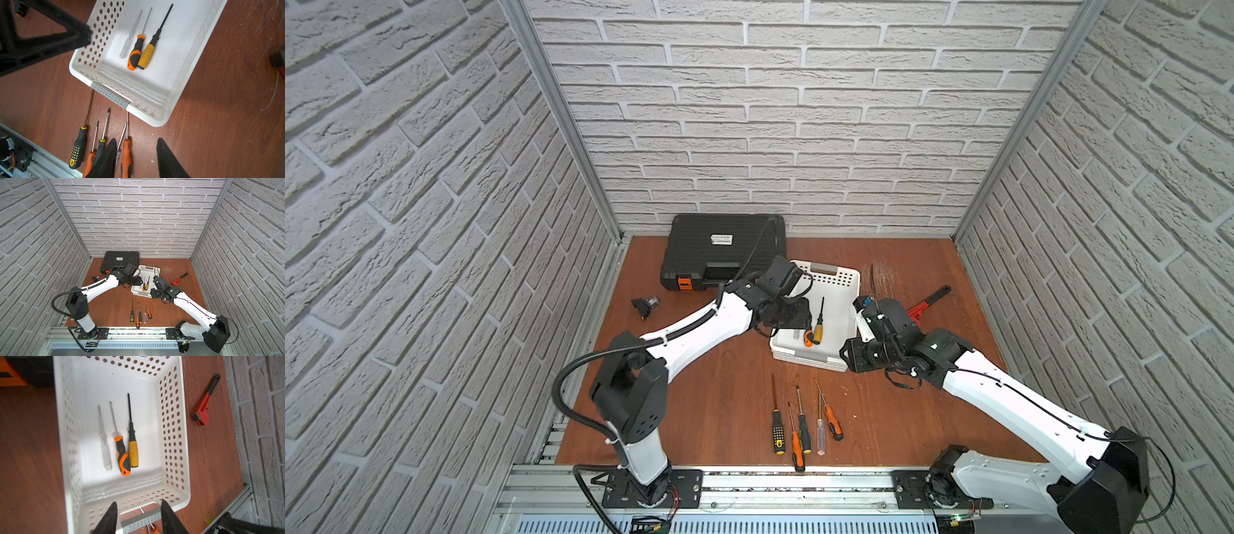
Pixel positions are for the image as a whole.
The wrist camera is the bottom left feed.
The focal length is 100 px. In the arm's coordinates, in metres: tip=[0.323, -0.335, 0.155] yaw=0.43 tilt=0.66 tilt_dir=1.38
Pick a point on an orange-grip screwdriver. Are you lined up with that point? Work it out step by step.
Orange-grip screwdriver: at (122, 457)
Going straight down, the gripper lands at: (113, 475)
Offset right in the picture ≈ 0.016 m
Offset up in the picture ≈ 0.035 m
Picture right, in the arm's axes = (cos(yaw), sin(yaw)) = (cos(0.43), sin(0.43)) = (0.909, 0.417)
Picture up, in the arm's axes = (-sin(yaw), cos(yaw)) = (-0.417, 0.909)
Move = offset right · picture right + offset up · picture up = 0.016 · (0.909, 0.417) + 0.035 · (-0.417, 0.909) = (0.000, 0.038) m
Target = tip + move = (0.323, -0.335) + (0.000, 0.038) = (0.323, -0.297) m
Length of the move = √(0.000² + 0.038²) = 0.038 m
Lined up (within 0.02 m)? 0.038 ≥ 0.02, so no
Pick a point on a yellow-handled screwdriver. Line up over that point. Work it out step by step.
Yellow-handled screwdriver: at (133, 451)
Going straight down, the gripper lands at: (113, 475)
Offset right in the picture ≈ 0.040 m
Offset up in the picture ≈ 0.048 m
Picture right, in the arm's axes = (cos(yaw), sin(yaw)) = (cos(0.43), sin(0.43)) = (0.909, 0.417)
Picture up, in the arm's axes = (-sin(yaw), cos(yaw)) = (-0.417, 0.909)
Move = offset right · picture right + offset up · picture up = 0.040 · (0.909, 0.417) + 0.048 · (-0.417, 0.909) = (0.016, 0.060) m
Target = tip + move = (0.323, -0.335) + (0.016, 0.060) = (0.339, -0.275) m
Length of the move = √(0.016² + 0.060²) = 0.062 m
Lined up before moving (within 0.02 m)? 0.062 ≥ 0.02, so no
